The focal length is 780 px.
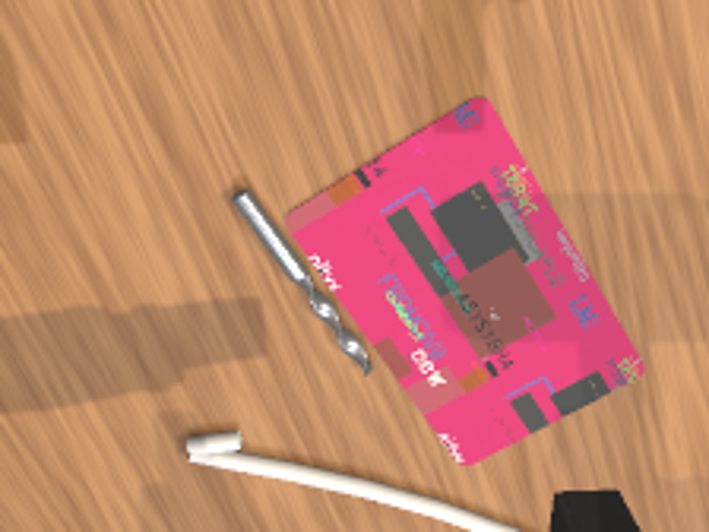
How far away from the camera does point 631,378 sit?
20.3cm

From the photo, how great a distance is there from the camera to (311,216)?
0.179 m

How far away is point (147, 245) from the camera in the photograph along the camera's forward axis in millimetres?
181

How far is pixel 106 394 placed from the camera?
198 millimetres

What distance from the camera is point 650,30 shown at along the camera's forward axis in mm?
166
